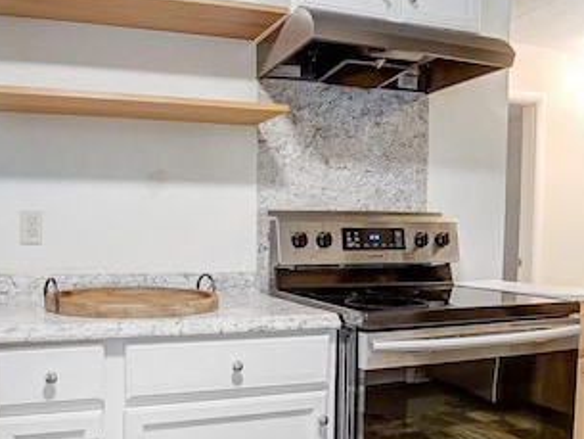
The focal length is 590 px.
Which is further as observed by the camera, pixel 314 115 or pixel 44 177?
pixel 314 115

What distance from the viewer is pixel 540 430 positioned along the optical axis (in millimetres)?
1797

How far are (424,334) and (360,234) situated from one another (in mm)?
639

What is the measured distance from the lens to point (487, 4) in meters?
2.46

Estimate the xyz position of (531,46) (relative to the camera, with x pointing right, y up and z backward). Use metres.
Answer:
(1.57, 1.12, -4.30)

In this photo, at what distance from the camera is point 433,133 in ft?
8.12

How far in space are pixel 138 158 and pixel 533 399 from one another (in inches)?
57.2

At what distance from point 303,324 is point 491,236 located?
1.32 meters

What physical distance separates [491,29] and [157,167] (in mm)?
1387

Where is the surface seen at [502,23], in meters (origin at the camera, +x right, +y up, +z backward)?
(0.79, 0.73, -2.47)

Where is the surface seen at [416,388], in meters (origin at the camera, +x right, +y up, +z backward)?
(0.33, -0.45, -1.58)

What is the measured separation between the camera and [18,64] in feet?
6.19

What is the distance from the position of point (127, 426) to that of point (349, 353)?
606 millimetres

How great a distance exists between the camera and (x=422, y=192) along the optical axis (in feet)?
8.02

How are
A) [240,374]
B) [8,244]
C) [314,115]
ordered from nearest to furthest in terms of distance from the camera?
[240,374] → [8,244] → [314,115]

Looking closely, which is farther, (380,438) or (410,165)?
(410,165)

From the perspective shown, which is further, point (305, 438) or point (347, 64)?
point (347, 64)

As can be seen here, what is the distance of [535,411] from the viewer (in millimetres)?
1780

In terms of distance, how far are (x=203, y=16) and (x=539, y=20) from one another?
2.57m

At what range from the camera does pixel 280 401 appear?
5.03 ft

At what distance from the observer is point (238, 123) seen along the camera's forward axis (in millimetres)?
2097

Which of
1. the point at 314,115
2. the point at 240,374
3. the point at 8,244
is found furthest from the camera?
the point at 314,115

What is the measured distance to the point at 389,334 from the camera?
5.05ft
